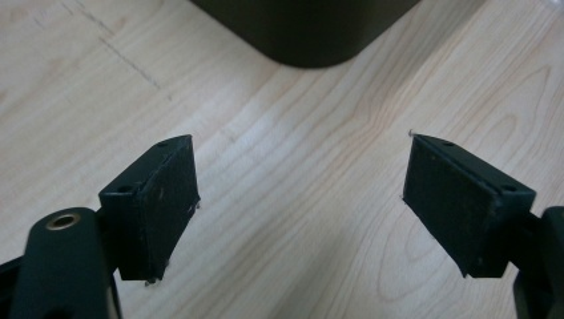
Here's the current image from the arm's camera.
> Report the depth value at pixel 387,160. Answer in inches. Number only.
5.8
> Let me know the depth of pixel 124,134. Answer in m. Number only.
0.153
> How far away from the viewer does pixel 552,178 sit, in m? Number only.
0.145
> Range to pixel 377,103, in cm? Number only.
16.3
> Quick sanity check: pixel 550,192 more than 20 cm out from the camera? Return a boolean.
false
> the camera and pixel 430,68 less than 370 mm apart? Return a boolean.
true
